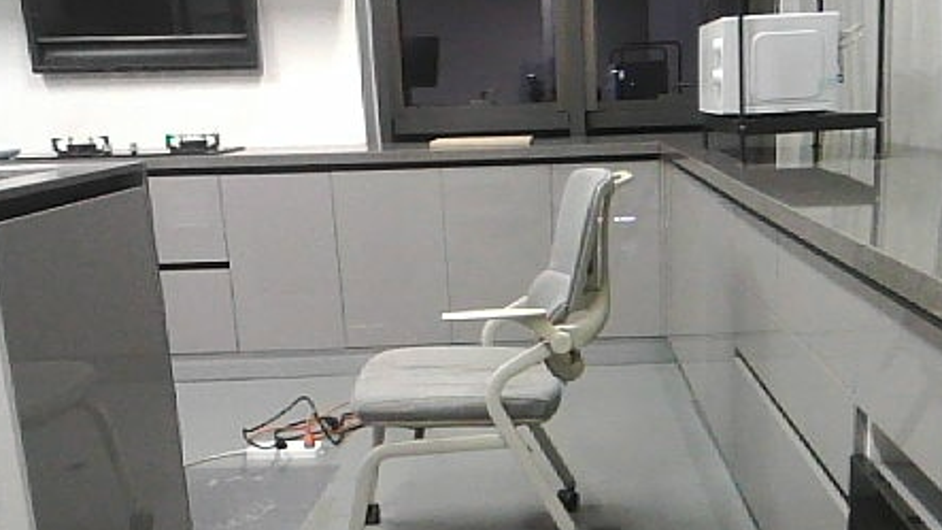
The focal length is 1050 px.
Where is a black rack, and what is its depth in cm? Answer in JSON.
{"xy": [745, 122], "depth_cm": 268.0}
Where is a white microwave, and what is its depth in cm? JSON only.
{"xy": [792, 62], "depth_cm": 273.5}
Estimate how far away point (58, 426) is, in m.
1.639
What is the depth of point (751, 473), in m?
2.359
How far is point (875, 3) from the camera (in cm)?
320.1
